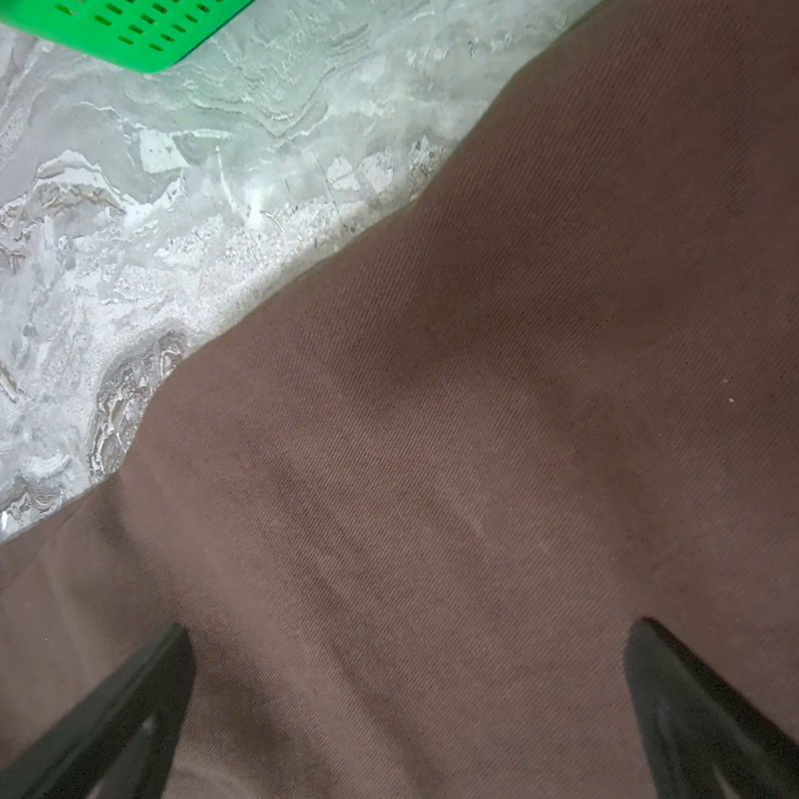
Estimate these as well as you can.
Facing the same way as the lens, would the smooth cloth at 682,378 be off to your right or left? Right
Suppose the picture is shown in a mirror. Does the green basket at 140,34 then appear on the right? Yes
